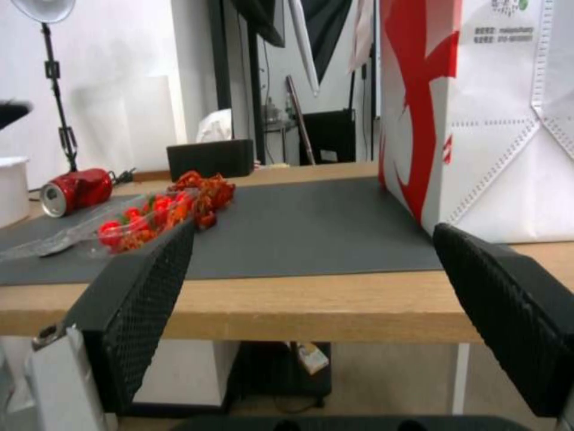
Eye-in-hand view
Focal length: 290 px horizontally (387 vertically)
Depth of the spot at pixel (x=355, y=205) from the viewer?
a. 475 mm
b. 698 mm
a. 475 mm
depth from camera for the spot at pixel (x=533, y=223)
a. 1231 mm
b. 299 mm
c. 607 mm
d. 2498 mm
b. 299 mm
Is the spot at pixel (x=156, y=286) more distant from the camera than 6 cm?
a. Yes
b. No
a. Yes
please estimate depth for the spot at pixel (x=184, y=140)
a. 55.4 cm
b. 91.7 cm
b. 91.7 cm
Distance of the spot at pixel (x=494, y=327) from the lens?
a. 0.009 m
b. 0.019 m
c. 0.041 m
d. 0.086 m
d. 0.086 m
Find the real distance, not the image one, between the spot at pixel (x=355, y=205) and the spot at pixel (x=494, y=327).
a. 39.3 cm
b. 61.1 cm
a. 39.3 cm
